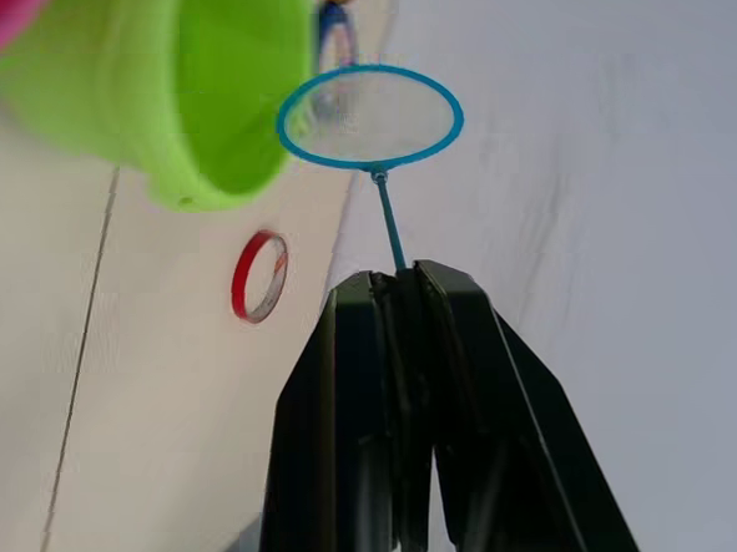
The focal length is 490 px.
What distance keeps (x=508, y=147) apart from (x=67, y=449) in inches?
22.35

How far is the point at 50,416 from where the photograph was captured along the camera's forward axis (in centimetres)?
28.1

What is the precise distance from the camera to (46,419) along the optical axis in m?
0.279

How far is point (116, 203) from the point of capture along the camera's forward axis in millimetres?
280

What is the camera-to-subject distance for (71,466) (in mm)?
310

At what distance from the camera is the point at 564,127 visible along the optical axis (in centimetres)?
61.8

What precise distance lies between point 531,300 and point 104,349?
505 mm

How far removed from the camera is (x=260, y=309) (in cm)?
49.7

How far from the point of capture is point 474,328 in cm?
6.8

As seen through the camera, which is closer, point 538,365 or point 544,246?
point 538,365

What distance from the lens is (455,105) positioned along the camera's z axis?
0.206 meters

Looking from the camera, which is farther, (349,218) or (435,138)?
(349,218)

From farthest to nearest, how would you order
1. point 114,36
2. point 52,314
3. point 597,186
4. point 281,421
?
point 597,186 → point 52,314 → point 114,36 → point 281,421

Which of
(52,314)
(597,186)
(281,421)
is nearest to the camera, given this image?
(281,421)

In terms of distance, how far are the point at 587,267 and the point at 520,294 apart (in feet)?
0.292

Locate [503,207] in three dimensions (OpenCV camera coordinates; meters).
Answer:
(0.174, -0.090, 0.643)

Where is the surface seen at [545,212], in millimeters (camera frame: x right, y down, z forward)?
(225, -82, 631)

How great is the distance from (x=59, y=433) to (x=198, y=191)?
0.665ft

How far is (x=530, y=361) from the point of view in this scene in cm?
6.7

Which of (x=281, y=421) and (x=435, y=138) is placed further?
(x=435, y=138)

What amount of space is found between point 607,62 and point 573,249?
0.232m

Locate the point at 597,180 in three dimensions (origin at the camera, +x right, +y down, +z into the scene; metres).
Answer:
(0.285, -0.120, 0.613)

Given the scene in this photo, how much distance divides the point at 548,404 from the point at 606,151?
63.3 centimetres
